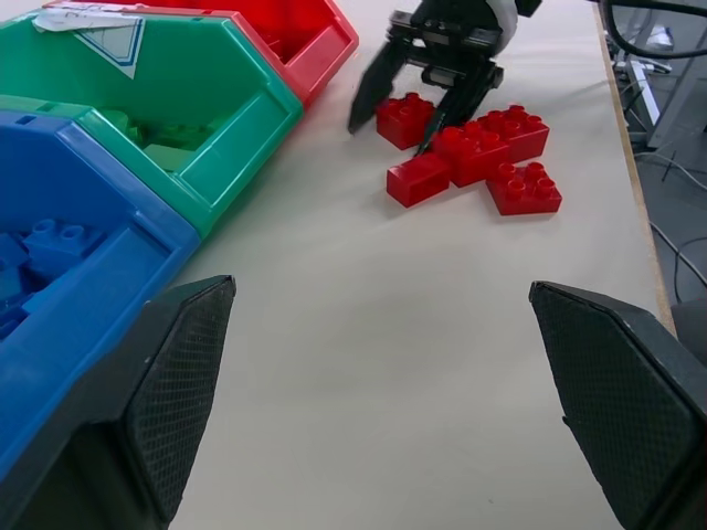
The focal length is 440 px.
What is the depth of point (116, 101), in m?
0.28
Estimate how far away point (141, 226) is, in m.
0.17
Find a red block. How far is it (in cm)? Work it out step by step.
Position in the image: (521, 190)
Endpoints: (490, 190), (555, 186)
Size in the image = √((555 − 490)² + (190 − 186)²) = 65 px
Real size ≈ 3.3 cm
Depth = focal length × real size / size in the image = 440 × 3.3 / 65 = 22.3 cm
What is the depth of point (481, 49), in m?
0.26
